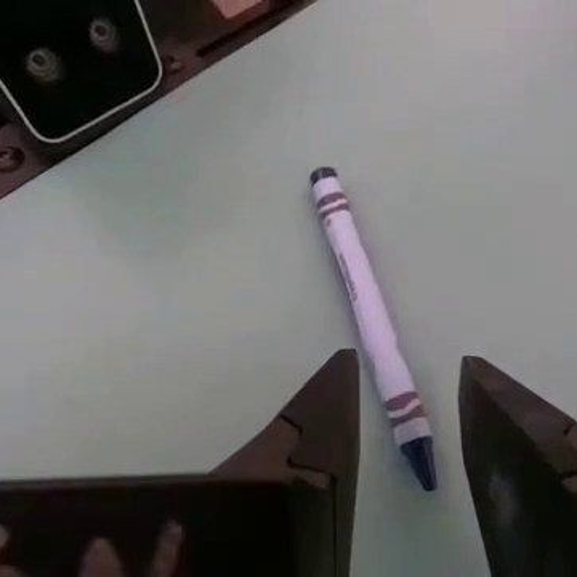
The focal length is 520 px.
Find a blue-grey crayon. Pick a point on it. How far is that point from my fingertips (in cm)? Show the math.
Where the fingertips would meet: pixel (412, 379), depth: about 10.9 cm
Blue-grey crayon: pixel (372, 322), depth: about 13.5 cm
Forward = object depth - fingertip depth = 13.5 - 10.9 = 2.6 cm
Right of the fingertips: about -0.8 cm
Down from the fingertips: about -1.0 cm
Straight-line distance = sqrt(forward^2 + right^2 + down^2) = sqrt(2.6^2 + (-0.8)^2 + (-1.0)^2) = 2.9 cm
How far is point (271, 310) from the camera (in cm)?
13.6
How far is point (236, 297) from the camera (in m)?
0.137
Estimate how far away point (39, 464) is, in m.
0.114
